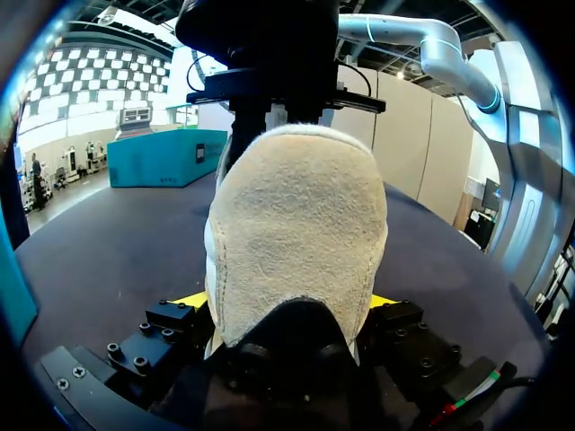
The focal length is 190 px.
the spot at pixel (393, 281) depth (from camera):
166 mm
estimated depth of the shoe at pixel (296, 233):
56 mm
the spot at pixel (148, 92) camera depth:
2644 mm
